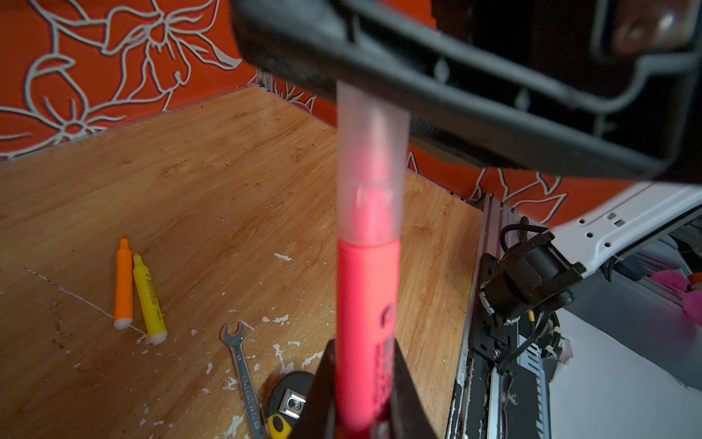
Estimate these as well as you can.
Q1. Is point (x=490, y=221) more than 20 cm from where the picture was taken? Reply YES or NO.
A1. YES

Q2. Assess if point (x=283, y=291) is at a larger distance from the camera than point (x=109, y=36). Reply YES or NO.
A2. NO

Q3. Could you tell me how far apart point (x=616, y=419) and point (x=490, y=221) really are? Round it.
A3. 35 cm

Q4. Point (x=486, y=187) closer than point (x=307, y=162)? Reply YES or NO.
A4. NO

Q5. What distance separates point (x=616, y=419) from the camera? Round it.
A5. 35 cm

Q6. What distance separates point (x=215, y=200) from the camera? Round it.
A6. 42 cm

